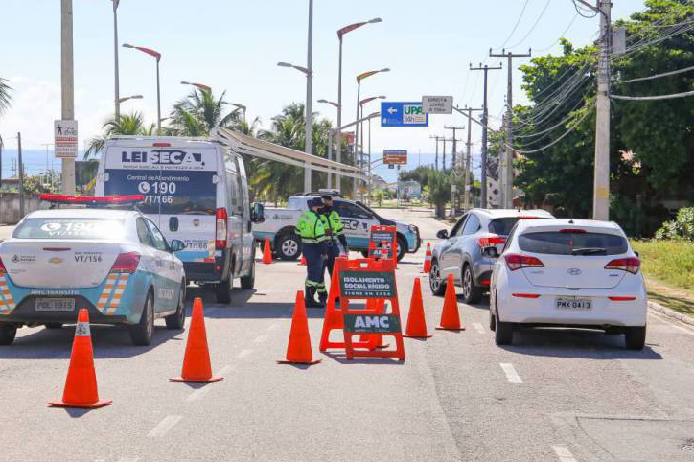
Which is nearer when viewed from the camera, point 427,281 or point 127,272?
point 127,272

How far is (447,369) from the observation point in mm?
11223

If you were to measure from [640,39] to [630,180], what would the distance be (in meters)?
10.7

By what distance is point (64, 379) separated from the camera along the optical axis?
1015 cm

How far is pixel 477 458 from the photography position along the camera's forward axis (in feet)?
23.7

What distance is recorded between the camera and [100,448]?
728cm

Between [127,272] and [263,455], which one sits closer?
[263,455]

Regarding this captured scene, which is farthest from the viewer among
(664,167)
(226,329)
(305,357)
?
(664,167)

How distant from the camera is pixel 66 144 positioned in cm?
1972

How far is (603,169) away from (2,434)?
2062 centimetres

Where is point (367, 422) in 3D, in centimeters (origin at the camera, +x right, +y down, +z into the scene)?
(16, 149, 835)

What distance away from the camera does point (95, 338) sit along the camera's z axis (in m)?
13.3

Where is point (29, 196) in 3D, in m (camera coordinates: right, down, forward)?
(-20.01, -2.20, 67.68)

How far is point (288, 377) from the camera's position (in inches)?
413

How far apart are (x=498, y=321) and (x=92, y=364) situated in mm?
6008

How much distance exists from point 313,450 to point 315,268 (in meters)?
9.79

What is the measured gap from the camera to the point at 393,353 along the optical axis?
1184 cm

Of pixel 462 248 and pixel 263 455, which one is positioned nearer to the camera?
pixel 263 455

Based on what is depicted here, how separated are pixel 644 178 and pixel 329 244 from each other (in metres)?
38.5

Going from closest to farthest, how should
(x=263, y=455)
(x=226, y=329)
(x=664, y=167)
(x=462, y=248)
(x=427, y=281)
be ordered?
(x=263, y=455) < (x=226, y=329) < (x=462, y=248) < (x=427, y=281) < (x=664, y=167)

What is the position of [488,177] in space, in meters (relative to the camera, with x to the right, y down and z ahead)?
(8.50, -3.20, 64.54)

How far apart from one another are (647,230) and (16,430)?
153 feet

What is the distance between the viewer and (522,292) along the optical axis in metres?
13.1
